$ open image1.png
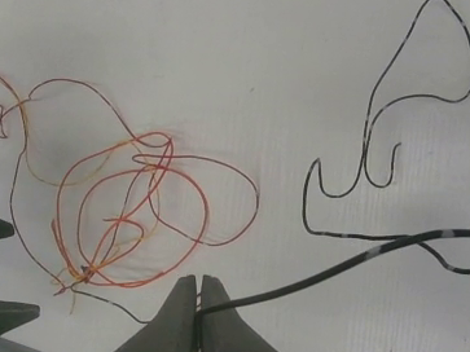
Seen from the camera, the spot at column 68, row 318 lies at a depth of 46.8 cm.
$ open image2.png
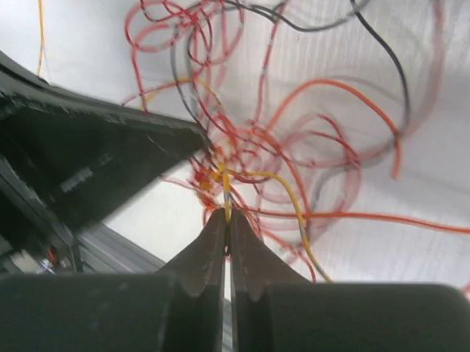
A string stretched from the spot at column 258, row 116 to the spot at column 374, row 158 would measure 7.0 cm.
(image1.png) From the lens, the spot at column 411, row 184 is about 34.3 cm away.
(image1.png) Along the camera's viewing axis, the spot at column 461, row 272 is 33.0 cm out.
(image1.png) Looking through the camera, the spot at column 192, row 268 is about 41.0 cm away.
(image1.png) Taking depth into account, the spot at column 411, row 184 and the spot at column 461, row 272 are 6.6 cm apart.
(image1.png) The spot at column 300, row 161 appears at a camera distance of 37.3 cm.
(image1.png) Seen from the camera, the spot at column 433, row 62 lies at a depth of 33.8 cm.
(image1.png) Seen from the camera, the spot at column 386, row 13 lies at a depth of 34.9 cm.
